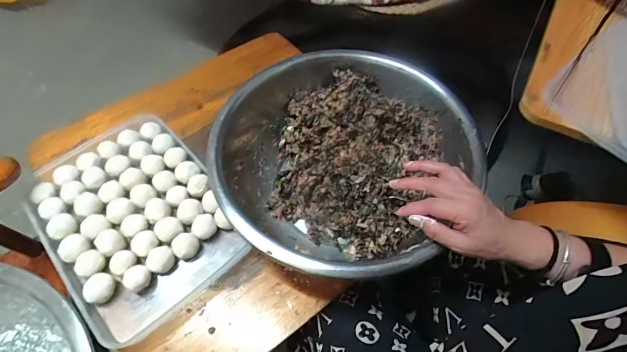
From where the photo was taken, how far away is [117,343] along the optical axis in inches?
17.97

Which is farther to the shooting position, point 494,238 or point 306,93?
point 306,93

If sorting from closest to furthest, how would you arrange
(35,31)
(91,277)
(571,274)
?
(571,274) → (91,277) → (35,31)

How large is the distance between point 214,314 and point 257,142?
0.289m

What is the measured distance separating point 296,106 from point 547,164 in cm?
80.2

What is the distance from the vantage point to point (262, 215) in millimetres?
556

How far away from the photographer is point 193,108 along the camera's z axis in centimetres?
70.9

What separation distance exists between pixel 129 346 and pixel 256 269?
196 millimetres

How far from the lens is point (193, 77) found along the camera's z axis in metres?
0.749

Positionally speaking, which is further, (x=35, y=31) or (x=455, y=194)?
(x=35, y=31)

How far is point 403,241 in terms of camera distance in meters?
0.534

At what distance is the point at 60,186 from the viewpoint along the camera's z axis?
57.5cm

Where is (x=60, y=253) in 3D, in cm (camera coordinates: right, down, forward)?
(-37.7, 11.5, 51.2)

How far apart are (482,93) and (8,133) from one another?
6.719 ft

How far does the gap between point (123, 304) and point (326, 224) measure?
320mm

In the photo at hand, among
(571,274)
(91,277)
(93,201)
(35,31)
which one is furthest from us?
(35,31)

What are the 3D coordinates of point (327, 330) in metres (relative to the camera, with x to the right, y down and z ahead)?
(0.021, 0.228, 0.509)

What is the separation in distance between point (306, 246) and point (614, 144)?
425 mm

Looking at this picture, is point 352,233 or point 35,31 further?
point 35,31

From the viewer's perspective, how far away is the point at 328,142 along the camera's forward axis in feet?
1.931

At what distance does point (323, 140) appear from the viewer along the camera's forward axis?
1.943 feet

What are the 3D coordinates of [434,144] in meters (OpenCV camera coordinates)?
(0.203, -0.053, 0.577)

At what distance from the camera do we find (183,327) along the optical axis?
1.602 feet
